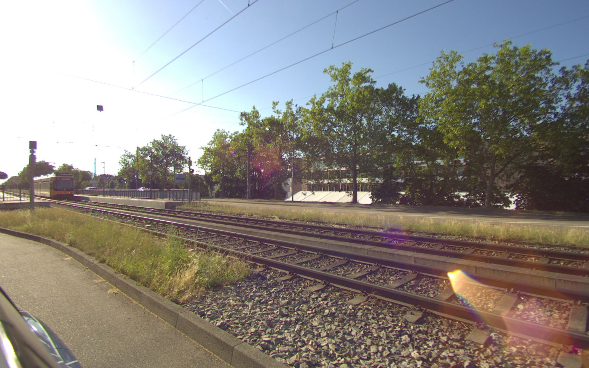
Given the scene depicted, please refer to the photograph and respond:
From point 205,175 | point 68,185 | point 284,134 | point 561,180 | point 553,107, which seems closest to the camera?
point 553,107

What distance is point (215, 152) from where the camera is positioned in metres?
45.6

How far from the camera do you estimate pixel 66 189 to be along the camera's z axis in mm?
40120

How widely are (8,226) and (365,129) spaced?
26.5m

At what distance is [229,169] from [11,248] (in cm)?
4885

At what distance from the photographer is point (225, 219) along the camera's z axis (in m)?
14.4

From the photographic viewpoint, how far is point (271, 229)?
32.6 ft

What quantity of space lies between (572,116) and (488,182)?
10.4m

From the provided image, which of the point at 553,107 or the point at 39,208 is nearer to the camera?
the point at 39,208

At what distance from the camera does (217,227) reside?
1049 centimetres

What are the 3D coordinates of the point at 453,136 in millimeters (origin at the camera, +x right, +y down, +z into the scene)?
(12931, -3528, 24140)

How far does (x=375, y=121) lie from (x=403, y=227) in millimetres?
20640

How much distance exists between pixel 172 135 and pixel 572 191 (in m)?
62.3

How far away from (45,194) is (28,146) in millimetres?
36434

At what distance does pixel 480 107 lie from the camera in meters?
20.6

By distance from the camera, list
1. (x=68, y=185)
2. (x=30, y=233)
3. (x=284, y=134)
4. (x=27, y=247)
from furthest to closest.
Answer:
(x=68, y=185) > (x=284, y=134) > (x=30, y=233) > (x=27, y=247)

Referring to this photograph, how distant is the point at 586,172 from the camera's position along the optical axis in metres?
20.2

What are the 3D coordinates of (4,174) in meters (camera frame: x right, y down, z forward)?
(-32.34, -0.91, 34.62)

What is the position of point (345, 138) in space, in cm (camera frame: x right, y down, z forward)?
(578, -448, 3184)

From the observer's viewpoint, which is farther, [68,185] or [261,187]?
[261,187]

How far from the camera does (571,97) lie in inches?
745

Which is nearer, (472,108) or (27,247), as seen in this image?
(27,247)

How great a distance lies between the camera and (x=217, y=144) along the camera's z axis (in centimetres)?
4579
